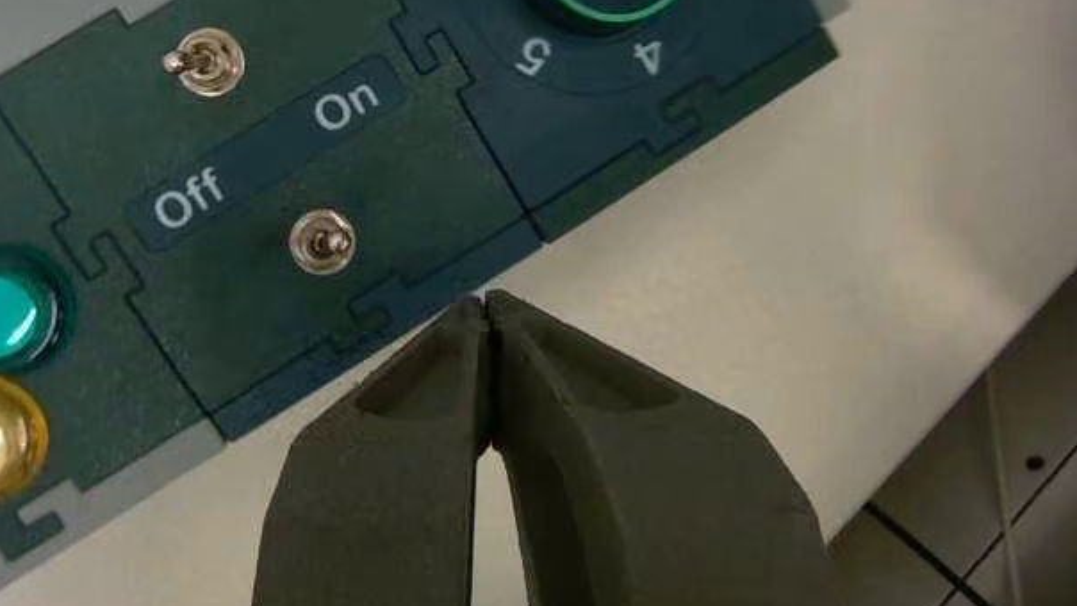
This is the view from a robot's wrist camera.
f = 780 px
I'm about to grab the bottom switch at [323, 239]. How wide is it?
Around 1.7 cm
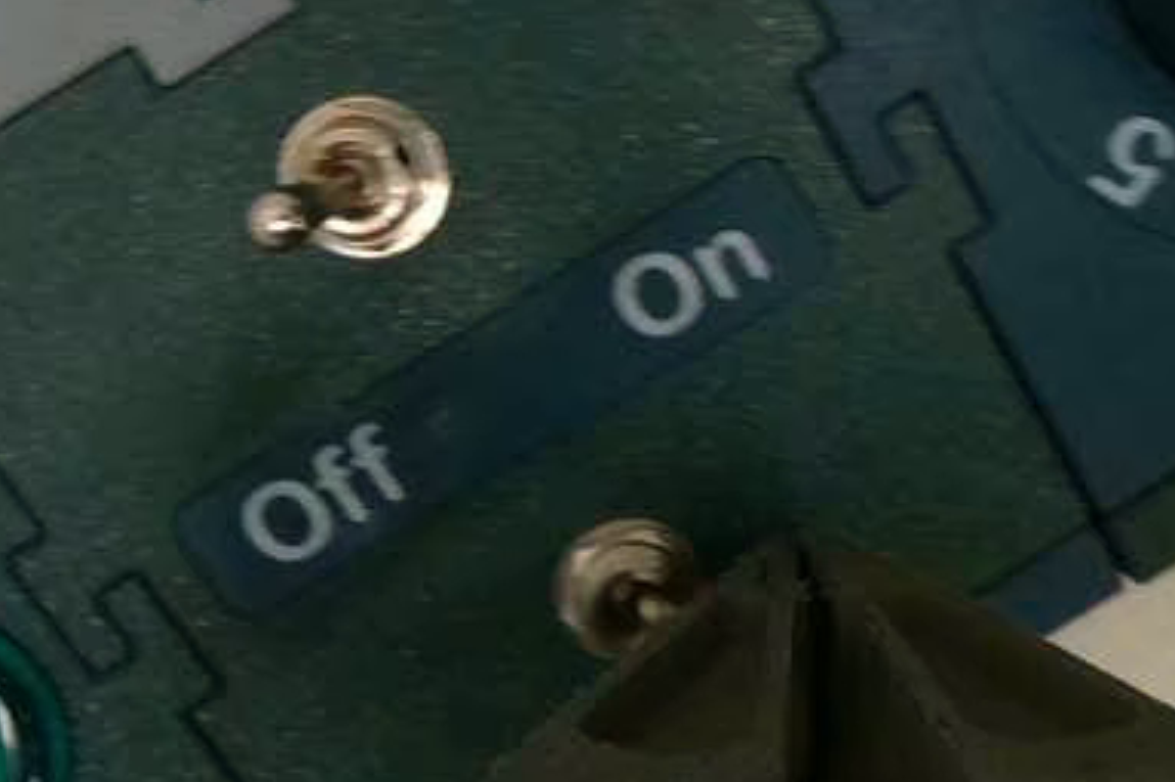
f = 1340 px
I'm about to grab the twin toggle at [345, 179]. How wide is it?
Around 1.7 cm
